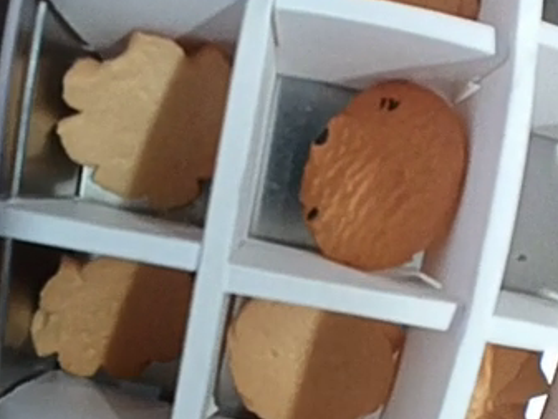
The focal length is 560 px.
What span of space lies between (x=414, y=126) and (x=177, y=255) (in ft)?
0.184

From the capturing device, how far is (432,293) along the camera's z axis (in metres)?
0.099

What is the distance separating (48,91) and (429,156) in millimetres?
80

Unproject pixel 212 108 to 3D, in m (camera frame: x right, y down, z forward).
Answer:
(-0.014, -0.022, 0.121)

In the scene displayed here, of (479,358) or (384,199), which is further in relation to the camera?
(384,199)

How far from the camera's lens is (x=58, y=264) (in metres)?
0.117

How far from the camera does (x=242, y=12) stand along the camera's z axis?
9.9 centimetres

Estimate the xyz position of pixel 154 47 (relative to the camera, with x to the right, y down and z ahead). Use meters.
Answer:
(-0.025, -0.034, 0.112)

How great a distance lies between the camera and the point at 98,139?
0.121 m

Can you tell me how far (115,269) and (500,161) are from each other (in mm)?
79

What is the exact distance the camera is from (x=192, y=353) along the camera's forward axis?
0.092 meters

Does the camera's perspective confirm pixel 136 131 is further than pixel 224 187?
Yes

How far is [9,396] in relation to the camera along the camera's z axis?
0.107 m

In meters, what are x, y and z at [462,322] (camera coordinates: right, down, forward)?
(0.032, 0.019, 0.092)

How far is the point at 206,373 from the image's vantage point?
92mm

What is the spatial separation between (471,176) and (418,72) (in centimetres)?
2.5

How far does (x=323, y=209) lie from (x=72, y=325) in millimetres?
63

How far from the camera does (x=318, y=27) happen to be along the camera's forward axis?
9.8cm

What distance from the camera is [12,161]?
10.0cm

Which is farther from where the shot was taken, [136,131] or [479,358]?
[136,131]
